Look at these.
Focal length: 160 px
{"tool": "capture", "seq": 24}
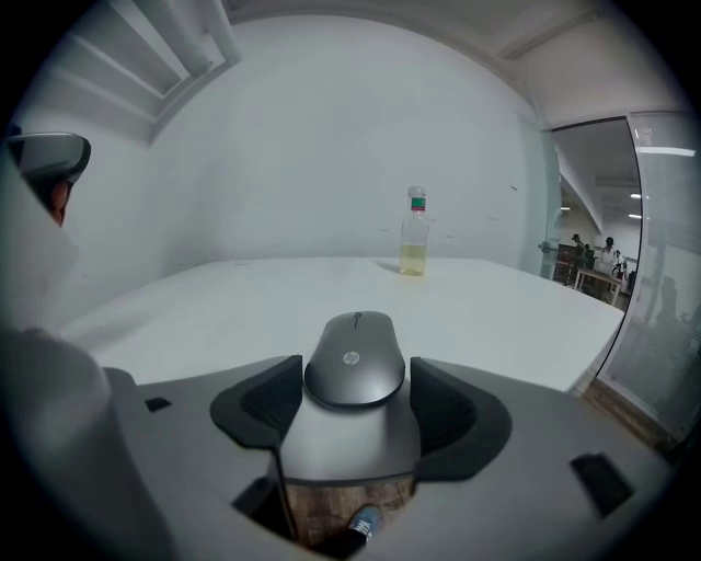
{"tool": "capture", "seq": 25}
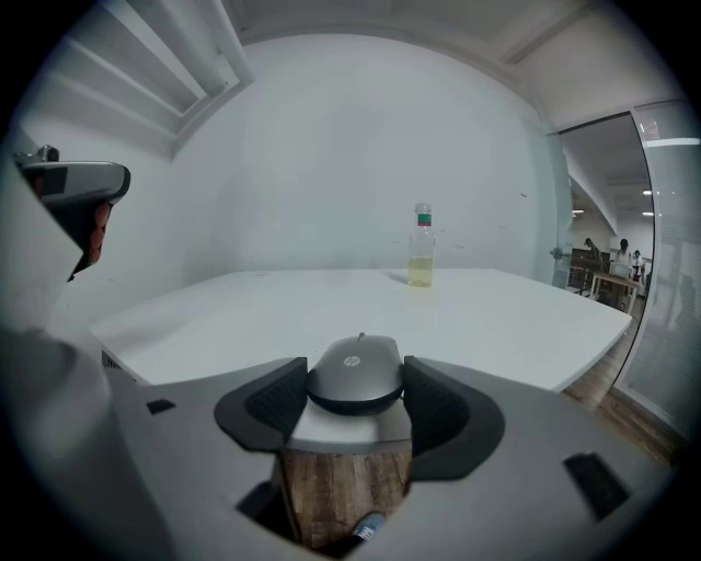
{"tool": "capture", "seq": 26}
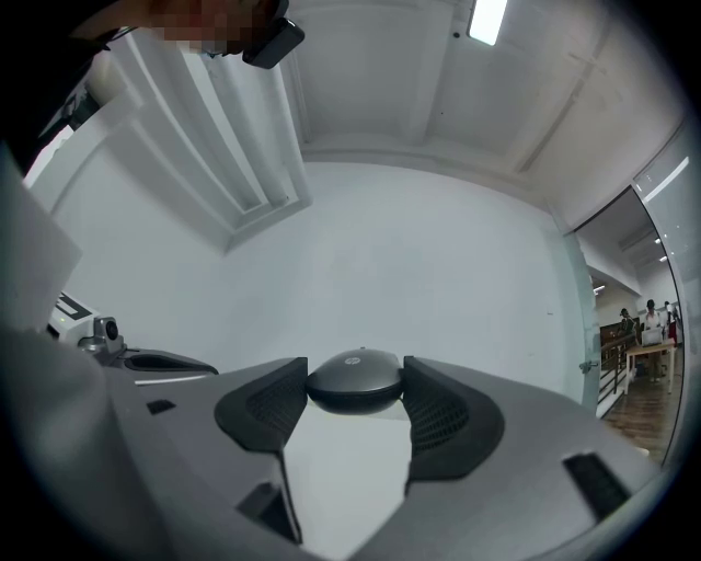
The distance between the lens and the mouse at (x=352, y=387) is 7.5 centimetres.
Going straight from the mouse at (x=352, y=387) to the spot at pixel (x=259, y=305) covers 89.8 centimetres.
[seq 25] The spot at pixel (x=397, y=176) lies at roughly 69.7 centimetres from the camera.
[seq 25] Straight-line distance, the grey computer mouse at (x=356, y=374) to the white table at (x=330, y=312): 17.7 centimetres.
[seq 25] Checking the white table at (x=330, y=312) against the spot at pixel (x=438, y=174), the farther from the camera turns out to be the spot at pixel (x=438, y=174).
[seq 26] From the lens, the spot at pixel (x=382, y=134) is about 144.9 centimetres away.
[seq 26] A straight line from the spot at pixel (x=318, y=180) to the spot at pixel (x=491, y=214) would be 130.3 centimetres long.
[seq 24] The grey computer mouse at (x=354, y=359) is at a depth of 9.2 centimetres.
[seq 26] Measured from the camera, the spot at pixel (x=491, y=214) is 98.1 centimetres away.
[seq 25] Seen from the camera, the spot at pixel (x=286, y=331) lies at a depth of 19.9 centimetres.
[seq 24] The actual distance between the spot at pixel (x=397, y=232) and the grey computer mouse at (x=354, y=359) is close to 74.0 centimetres.
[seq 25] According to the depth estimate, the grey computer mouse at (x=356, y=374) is 8.3 centimetres from the camera.
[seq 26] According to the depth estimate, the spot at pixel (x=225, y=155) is 66.9 centimetres from the camera.
